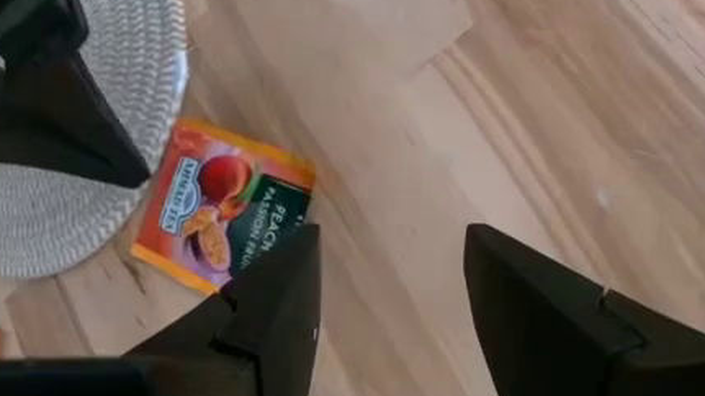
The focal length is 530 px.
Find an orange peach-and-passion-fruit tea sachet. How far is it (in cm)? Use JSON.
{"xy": [231, 184], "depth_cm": 21.5}
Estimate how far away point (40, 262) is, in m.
0.253
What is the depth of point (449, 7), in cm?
19.1
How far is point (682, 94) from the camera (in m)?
0.157
